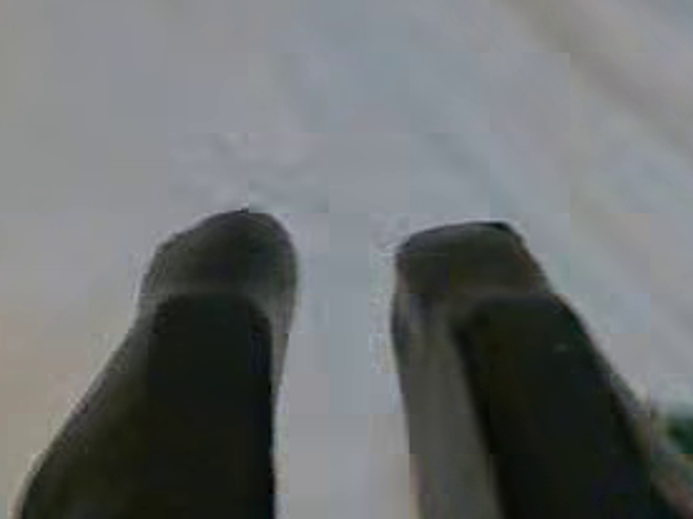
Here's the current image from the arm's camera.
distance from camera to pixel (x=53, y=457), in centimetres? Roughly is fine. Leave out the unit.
7
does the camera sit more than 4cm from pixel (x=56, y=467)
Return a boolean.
true
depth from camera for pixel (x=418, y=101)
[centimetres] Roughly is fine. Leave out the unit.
34
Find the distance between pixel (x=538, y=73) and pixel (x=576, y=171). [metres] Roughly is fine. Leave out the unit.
0.05
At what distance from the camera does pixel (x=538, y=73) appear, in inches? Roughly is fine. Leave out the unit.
14
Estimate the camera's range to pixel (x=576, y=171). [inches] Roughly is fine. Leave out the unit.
13
